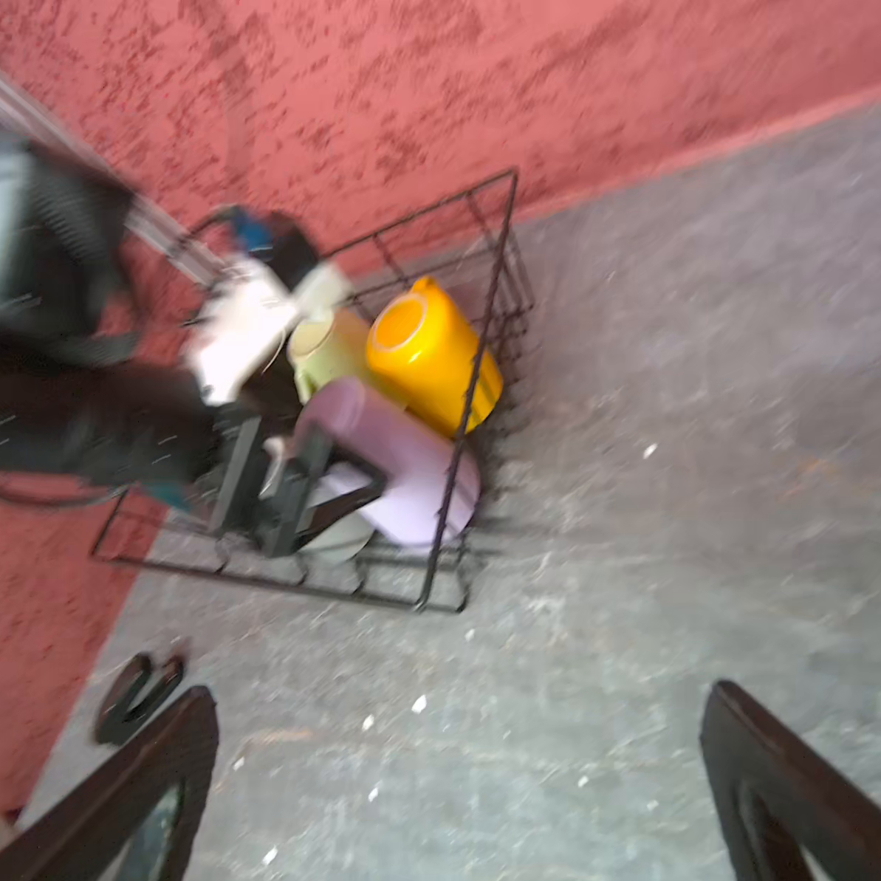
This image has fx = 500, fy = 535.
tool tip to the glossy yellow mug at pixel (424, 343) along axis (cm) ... 29.1
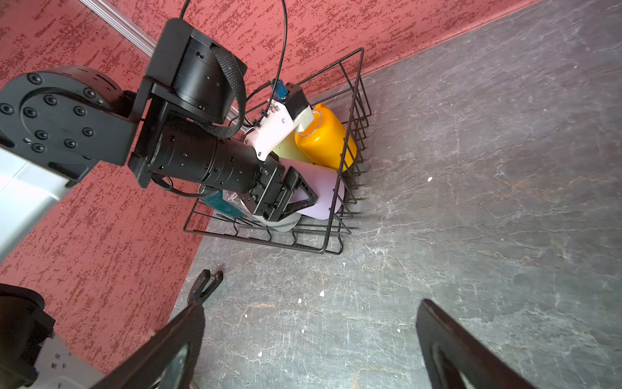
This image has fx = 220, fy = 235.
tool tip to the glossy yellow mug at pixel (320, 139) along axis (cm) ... 28.7
